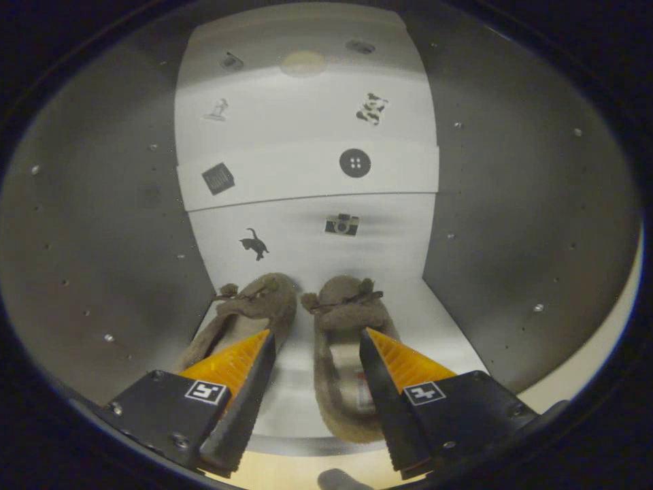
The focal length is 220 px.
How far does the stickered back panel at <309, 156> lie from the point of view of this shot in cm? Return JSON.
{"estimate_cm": 24.6}

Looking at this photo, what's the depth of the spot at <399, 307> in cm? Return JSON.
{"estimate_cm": 28.5}

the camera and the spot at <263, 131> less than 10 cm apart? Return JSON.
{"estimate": false}

